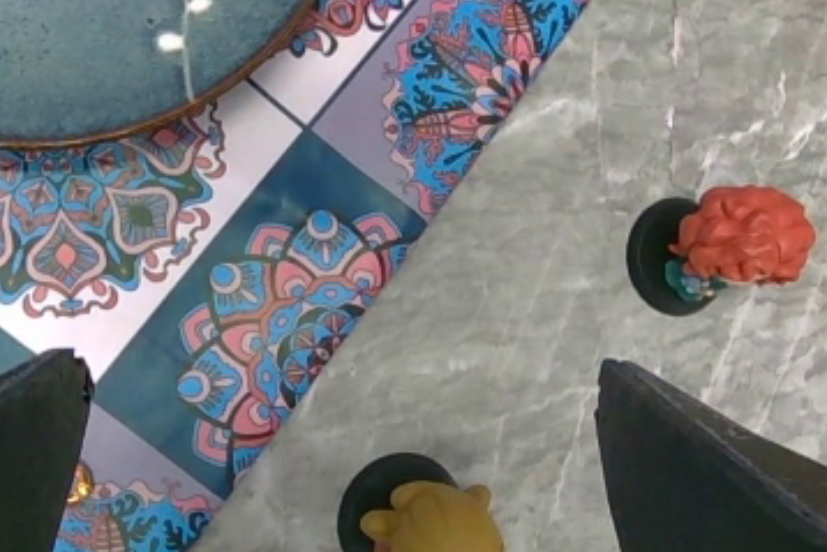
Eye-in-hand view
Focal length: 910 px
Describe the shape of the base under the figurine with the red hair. The base is a flat, round disc.
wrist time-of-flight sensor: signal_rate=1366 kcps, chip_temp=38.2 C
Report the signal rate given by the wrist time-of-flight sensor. The signal rate is 1366 kcps.
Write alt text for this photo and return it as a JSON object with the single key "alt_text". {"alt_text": "Overhead view of two small figurines on a grey marbled surface beside a mandala-patterned covering and a blue-green dish, with dark gripper fingers at the edges."}
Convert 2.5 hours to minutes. 150 minutes
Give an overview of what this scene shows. Two small figurines on dark bases sit on a grey, marble-look surface, one with red hair and one with a yellowish top. To the left is a colourful mandala-patterned covering with a blue-green, brown-rimmed dish on it. Dark gripper fingers show at the lower left and lower right.
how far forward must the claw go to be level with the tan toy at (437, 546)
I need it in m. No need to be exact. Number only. 0.03
